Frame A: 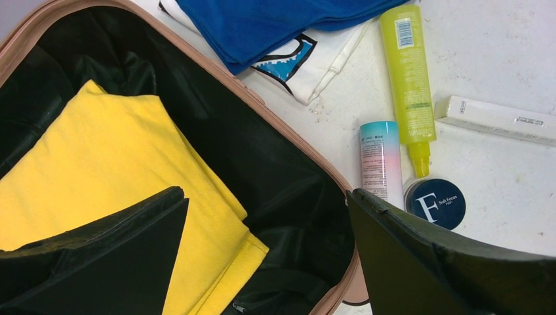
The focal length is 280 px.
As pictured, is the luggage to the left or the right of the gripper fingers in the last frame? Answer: left
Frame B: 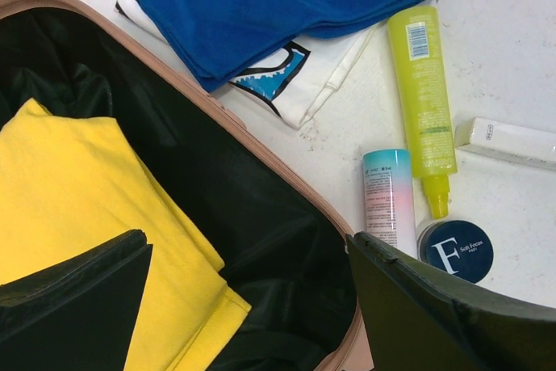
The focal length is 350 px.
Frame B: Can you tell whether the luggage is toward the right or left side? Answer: left
